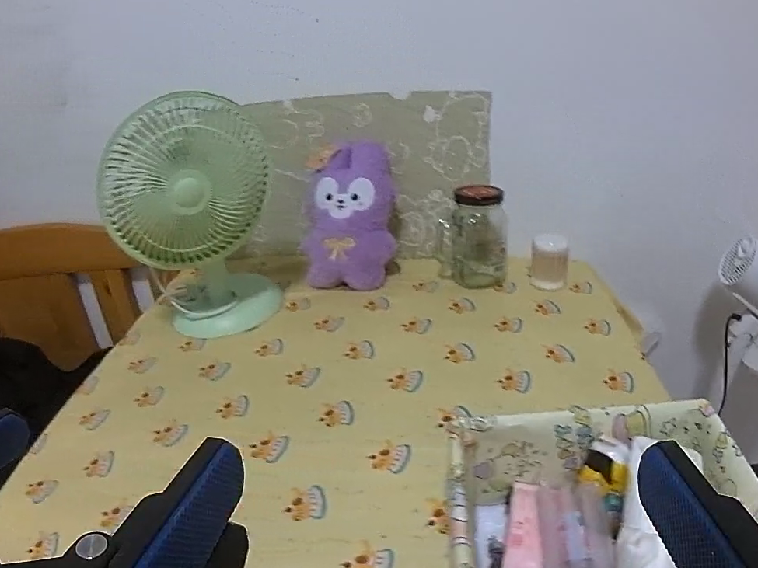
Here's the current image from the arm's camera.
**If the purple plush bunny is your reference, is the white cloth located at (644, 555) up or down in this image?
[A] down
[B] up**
A

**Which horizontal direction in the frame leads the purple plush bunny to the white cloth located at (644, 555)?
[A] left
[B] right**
B

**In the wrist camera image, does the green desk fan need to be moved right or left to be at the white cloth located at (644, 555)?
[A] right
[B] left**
A

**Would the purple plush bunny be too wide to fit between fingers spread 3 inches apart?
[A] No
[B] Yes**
B

